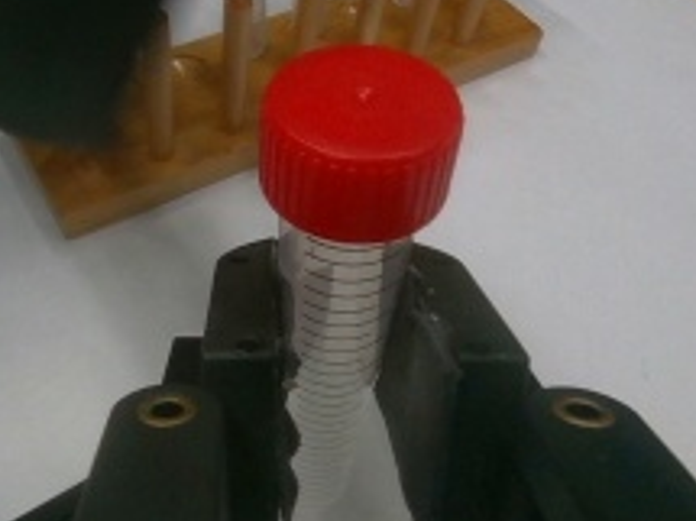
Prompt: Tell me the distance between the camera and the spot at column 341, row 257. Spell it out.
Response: seventy-eight millimetres

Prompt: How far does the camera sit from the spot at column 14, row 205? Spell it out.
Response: two hundred fifty-four millimetres

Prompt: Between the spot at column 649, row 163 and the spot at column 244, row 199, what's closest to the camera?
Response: the spot at column 244, row 199

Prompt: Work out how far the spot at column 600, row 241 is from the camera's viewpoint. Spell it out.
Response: two hundred eighty-nine millimetres

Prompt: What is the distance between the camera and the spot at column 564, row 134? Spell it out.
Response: three hundred twenty-four millimetres

